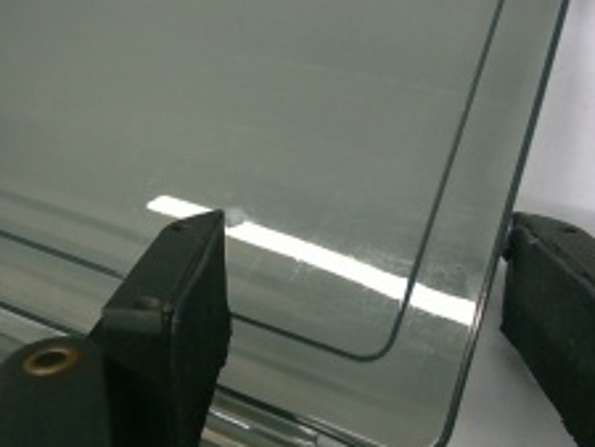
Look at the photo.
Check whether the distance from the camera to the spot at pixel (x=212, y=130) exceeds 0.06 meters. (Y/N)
Y

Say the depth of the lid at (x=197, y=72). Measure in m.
Its depth is about 0.141 meters.

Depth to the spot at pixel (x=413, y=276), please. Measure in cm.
Approximately 10.6 centimeters.

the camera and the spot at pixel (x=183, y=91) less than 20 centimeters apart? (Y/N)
Y

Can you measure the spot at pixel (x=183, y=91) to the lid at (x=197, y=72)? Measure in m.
About 0.008 meters apart.

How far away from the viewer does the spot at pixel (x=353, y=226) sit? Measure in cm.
It's 11.9 centimeters away.

